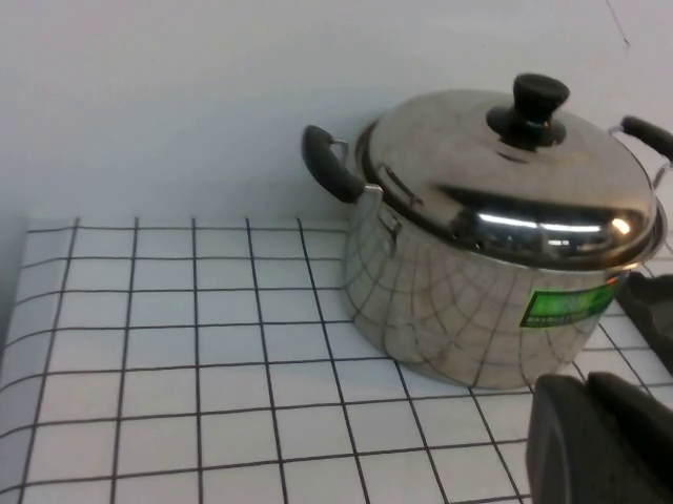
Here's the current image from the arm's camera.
- From where the camera is, is pixel 170,337 the more distant one compared to pixel 340,280? Return a boolean.
- false
- What's the depth to pixel 256,135? Measure in centimeters. Tell me briefly.
- Depth: 56.2 cm.
- How far is pixel 230,78 from me, looking through this camera? Measure in centimeters. Tell me briefly.
- That's 52.6 cm.
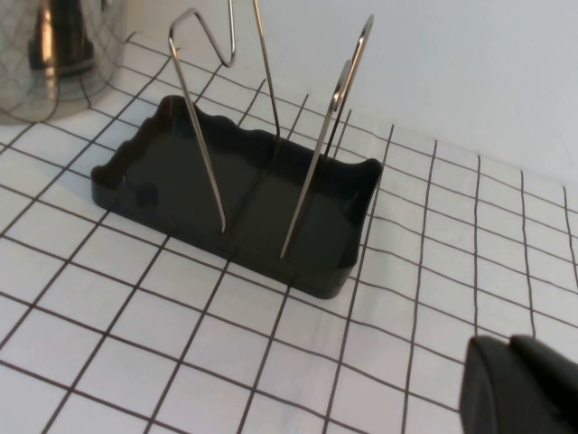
- From where the camera is, is pixel 69,89 the more distant one compared to pixel 426,409? Return a boolean.
- true
- What's the depth to pixel 183,376? Measure in centimeters. Tell me briefly.
- Depth: 33.5 cm.
- How far is pixel 382,103 from me, looking through this camera? Measure in centimeters. Tell me briefly.
- That's 56.7 cm.
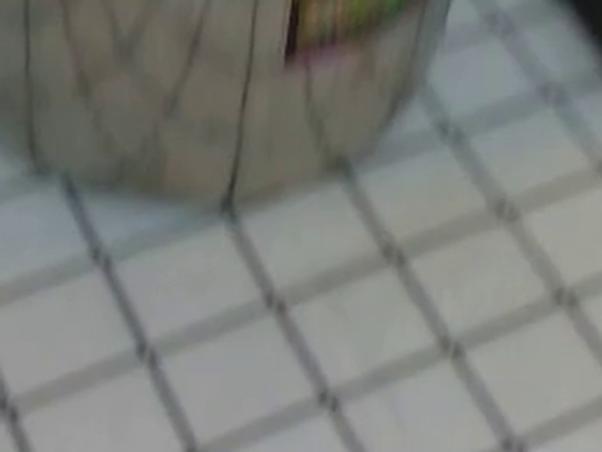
- From where the camera is, is pixel 467,110 the more distant one compared to pixel 453,439? Return a boolean.
- true
- What's the depth to pixel 325,371? Measure in centimeters. Tell me briefly.
- Depth: 48.3 cm.
- How far is pixel 598,26 from me, looking through this camera? Measure in centimeters. Tell me briefly.
- That's 58.6 cm.
